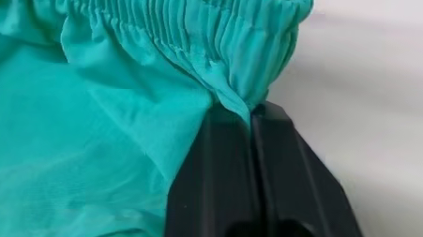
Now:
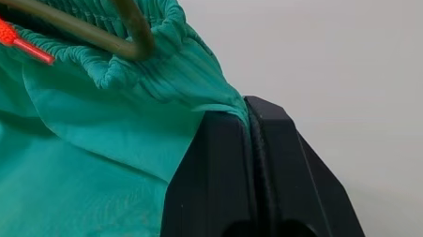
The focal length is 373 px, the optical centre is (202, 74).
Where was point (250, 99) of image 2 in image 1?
on the gripper
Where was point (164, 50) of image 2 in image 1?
moved
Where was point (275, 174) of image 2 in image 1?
on the gripper
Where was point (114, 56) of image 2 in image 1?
moved
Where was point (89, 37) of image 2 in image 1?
moved
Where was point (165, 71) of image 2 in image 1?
moved
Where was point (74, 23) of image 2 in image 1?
moved
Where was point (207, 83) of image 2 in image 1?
moved
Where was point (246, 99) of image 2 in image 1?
on the gripper
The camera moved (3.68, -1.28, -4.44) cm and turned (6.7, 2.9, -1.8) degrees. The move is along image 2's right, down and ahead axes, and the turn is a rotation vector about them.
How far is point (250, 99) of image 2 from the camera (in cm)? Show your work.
Match in image 1: it moves with the camera, so can't triangulate
Estimated depth ≈ 8.2 cm
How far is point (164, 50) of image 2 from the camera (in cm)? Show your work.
Match in image 1: it moved, so can't triangulate
Estimated depth ≈ 8.2 cm
